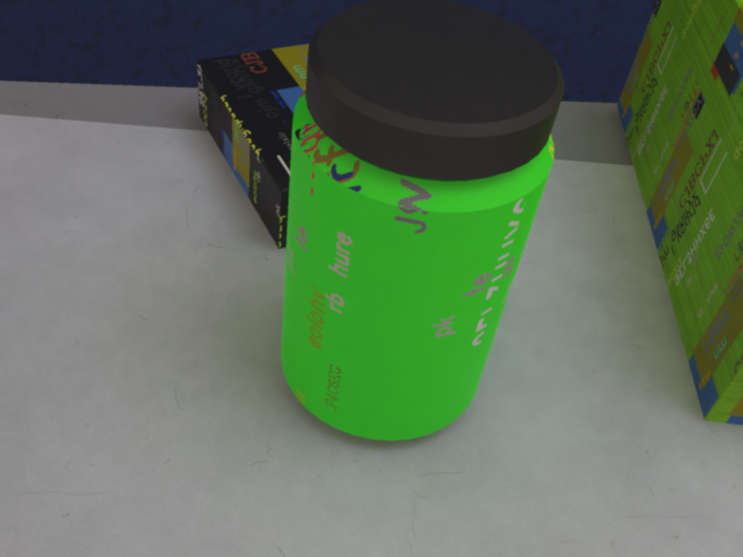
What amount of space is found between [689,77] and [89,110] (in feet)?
0.818

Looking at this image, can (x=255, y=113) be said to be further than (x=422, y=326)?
Yes

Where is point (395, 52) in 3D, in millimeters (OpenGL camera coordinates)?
(5, 51, -183)

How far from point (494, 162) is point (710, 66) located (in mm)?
164

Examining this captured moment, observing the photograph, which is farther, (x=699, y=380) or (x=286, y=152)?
(x=286, y=152)

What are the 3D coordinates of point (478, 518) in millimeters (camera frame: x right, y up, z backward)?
(31, -68, -229)

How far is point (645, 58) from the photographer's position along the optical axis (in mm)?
365

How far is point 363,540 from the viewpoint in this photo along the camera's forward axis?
220mm

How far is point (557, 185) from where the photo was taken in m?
0.346

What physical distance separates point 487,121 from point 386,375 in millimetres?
79

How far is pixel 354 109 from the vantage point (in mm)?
168

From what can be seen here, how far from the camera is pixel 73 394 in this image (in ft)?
0.798

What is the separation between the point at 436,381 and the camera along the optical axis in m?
0.221

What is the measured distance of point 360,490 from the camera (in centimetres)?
23.1

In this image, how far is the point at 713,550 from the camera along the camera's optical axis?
0.754 ft

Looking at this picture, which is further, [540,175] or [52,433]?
[52,433]

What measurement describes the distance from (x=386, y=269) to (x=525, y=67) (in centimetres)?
5.6
